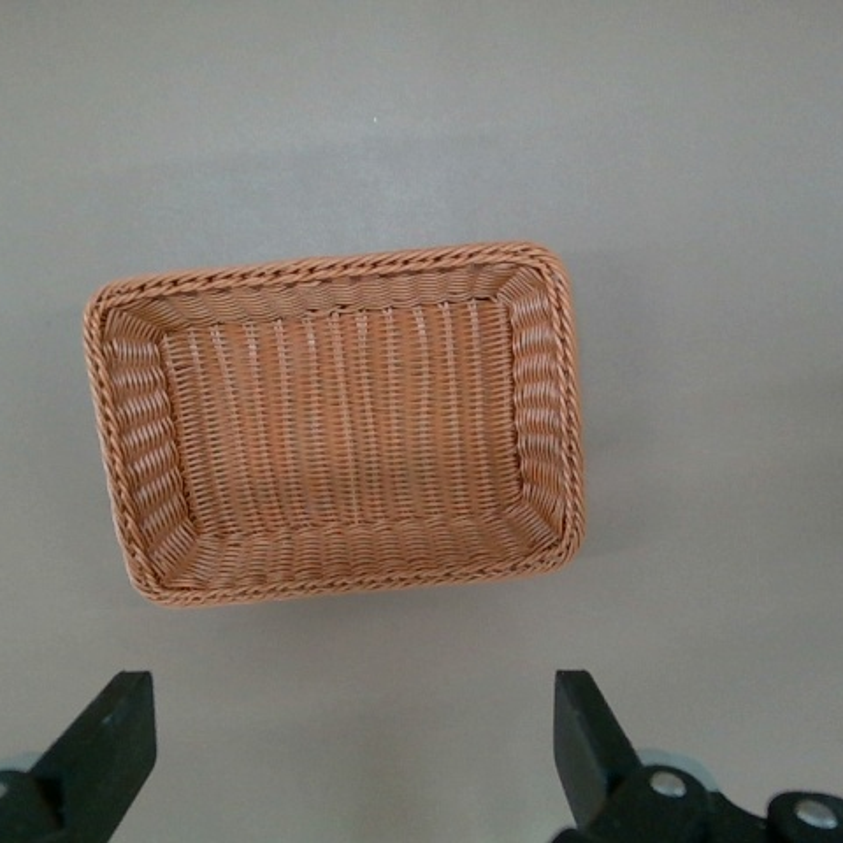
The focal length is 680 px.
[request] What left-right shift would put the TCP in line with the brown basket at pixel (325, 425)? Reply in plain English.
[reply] Roughly 4.8 centimetres to the left.
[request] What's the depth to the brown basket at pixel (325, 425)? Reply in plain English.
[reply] Depth: 54.2 centimetres.
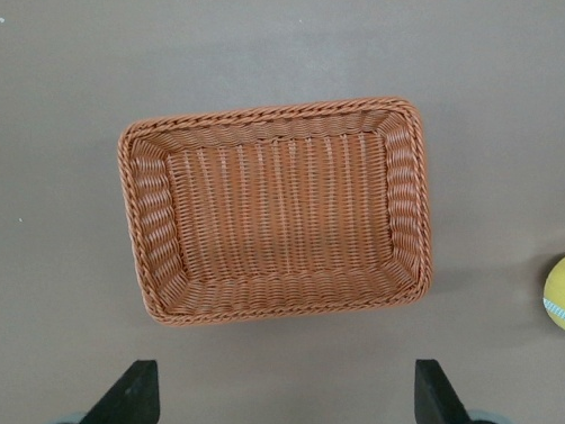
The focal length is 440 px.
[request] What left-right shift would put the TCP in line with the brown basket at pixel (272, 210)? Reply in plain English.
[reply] Roughly 4.4 centimetres to the left.
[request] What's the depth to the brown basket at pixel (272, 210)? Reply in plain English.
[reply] Depth: 55.4 centimetres.
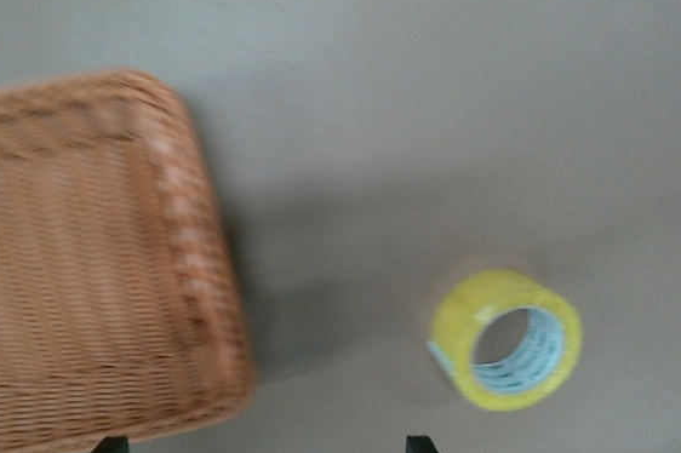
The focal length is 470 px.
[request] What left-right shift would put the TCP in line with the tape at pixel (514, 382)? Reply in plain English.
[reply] Roughly 19.3 centimetres to the right.
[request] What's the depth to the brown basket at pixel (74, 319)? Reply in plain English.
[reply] Depth: 36.5 centimetres.
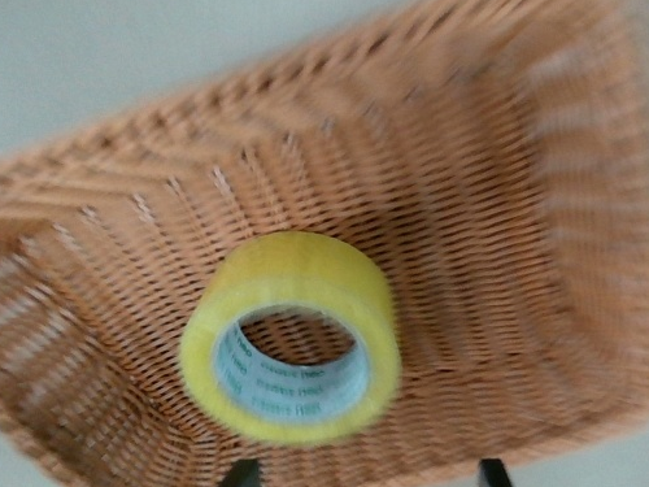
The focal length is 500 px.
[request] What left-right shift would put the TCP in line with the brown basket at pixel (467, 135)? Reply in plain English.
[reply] Roughly 4.4 centimetres to the right.
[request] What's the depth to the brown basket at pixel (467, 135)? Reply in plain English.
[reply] Depth: 25.7 centimetres.
